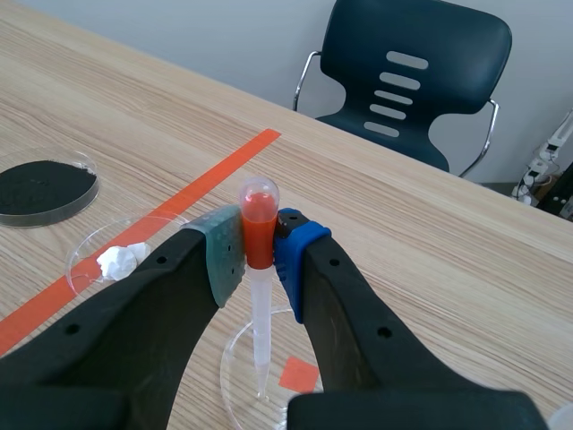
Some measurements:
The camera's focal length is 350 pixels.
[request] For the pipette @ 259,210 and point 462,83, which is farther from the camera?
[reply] point 462,83
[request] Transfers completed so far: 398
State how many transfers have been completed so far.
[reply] 398 transfers have been completed so far.
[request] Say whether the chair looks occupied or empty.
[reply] empty
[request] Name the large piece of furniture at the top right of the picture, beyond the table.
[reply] a dark chair
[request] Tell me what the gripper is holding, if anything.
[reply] The gripper is holding a translucent plastic pipette with a red-orange band.
